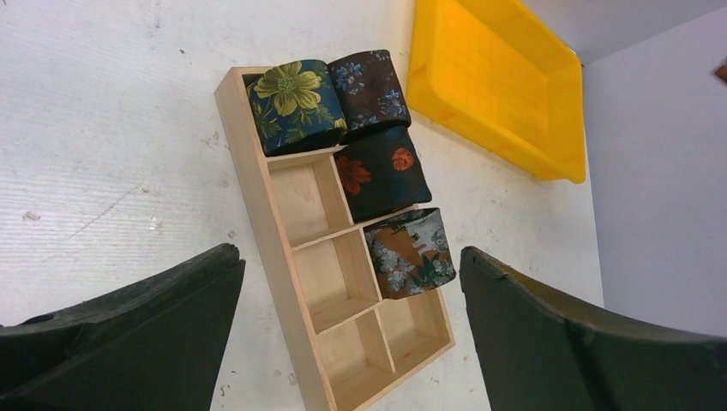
How much reach is still needed along the approach axis to get level with the wooden compartment box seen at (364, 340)?
Answer: 57 mm ahead.
